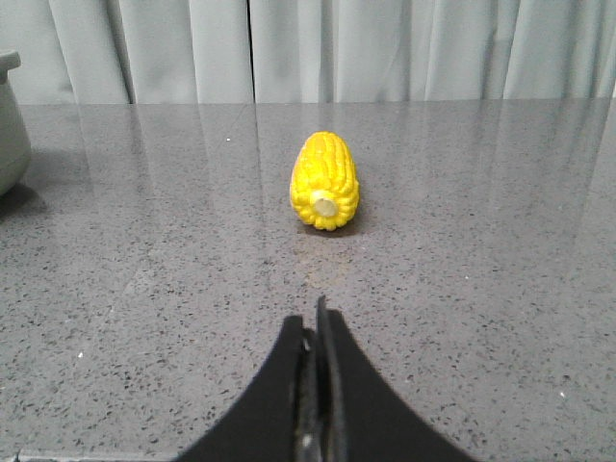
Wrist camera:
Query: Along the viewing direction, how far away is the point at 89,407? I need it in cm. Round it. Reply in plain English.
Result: Roughly 21 cm from the viewpoint.
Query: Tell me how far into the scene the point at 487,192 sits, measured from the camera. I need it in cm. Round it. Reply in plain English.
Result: 42 cm or so.
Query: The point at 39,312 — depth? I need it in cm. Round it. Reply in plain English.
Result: It's 27 cm away.
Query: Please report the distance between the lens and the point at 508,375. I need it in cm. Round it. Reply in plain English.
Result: About 22 cm.
